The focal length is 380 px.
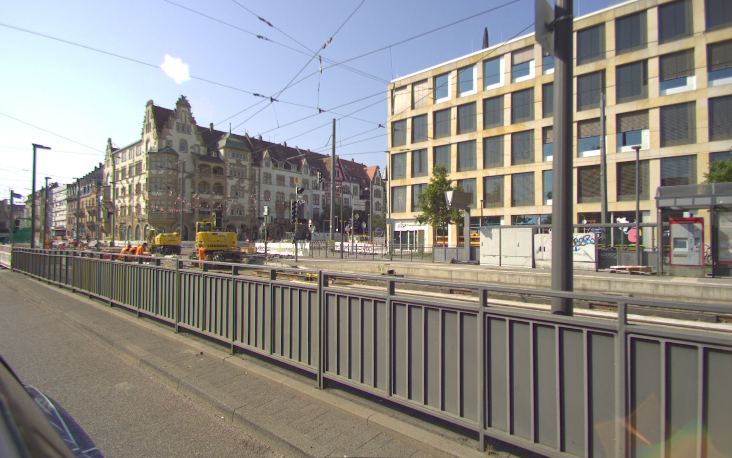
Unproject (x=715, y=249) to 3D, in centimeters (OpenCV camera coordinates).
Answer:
(1164, 68, 1246)

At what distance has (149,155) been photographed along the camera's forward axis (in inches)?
2469

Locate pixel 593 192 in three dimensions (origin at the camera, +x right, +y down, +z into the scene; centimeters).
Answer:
(1886, -276, 3077)

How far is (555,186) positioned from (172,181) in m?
70.1

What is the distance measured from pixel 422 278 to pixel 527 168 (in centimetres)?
2370

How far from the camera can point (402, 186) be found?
4289cm

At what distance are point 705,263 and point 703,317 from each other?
6210 millimetres

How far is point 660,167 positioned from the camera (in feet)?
91.4

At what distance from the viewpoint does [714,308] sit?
8776 millimetres

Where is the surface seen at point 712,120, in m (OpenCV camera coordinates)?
(24.26, -7.15, 26.22)

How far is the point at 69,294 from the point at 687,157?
1396 inches

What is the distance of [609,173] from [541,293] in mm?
24107

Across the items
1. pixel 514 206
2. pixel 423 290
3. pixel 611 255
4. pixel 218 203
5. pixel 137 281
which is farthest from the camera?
pixel 218 203

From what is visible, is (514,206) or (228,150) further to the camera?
(228,150)

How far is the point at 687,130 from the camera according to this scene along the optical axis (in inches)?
1064

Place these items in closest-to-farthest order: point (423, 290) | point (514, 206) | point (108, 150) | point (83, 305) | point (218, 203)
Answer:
point (83, 305), point (423, 290), point (514, 206), point (218, 203), point (108, 150)

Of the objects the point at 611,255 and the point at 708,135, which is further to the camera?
the point at 708,135

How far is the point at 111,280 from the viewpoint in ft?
22.7

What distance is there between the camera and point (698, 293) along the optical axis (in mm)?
9591

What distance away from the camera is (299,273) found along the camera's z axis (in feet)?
60.4

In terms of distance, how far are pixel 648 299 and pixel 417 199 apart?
2292 cm

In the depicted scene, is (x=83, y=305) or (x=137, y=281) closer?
(x=137, y=281)

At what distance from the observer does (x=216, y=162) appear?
6994 centimetres
